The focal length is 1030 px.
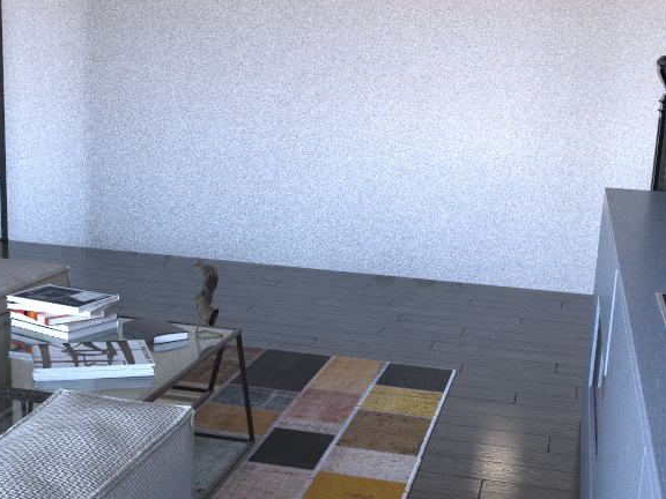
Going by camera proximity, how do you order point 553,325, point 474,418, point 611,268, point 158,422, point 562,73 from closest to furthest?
point 158,422 → point 611,268 → point 474,418 → point 553,325 → point 562,73

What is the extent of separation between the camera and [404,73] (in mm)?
5767

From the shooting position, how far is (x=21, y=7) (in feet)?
20.4

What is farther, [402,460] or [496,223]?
[496,223]

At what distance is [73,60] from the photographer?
621 centimetres

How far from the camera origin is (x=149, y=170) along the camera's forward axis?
6.22m

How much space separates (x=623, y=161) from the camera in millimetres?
5573

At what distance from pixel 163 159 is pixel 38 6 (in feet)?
3.89

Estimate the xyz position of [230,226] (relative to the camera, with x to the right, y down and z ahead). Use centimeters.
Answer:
(-61, -13, 616)

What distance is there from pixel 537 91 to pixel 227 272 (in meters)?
1.99

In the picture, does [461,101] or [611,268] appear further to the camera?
[461,101]

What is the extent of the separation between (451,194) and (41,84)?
2.59m

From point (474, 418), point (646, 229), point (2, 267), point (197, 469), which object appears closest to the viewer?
point (646, 229)

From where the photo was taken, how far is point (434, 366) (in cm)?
425

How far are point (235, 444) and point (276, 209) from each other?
2927 mm

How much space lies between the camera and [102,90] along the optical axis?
6.20m

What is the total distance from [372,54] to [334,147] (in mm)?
561

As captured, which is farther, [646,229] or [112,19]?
[112,19]

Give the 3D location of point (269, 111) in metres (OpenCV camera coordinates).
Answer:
(-0.37, -0.80, 5.98)

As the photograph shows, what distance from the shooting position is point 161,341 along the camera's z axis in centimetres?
297

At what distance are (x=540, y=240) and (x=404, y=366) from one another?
1857 mm

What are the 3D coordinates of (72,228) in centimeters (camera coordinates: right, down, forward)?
(-163, -13, 640)

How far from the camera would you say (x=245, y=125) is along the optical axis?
6.03 m
